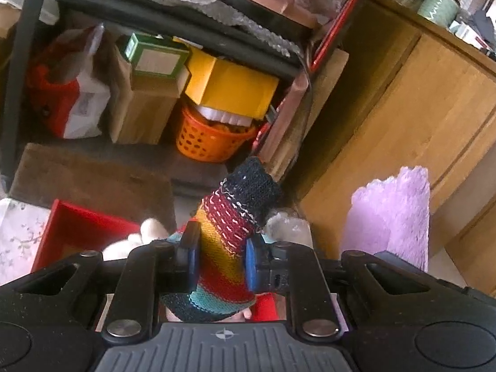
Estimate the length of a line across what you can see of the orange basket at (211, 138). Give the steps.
Real size ≈ 17.4 cm
Edge pixels: (178, 128), (239, 147)
Size in the image = √((239 − 178)² + (147 − 128)²) = 64 px
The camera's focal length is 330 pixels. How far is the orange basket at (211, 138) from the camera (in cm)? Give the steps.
Distance = focal length × real size ÷ size in the image = 330 × 17.4 ÷ 64 = 89.7 cm
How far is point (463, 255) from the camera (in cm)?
144.4
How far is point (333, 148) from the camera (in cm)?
90.8
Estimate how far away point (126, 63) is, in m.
0.701
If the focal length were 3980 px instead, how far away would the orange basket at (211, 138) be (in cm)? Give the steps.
Distance = focal length × real size ÷ size in the image = 3980 × 17.4 ÷ 64 = 1082.1 cm
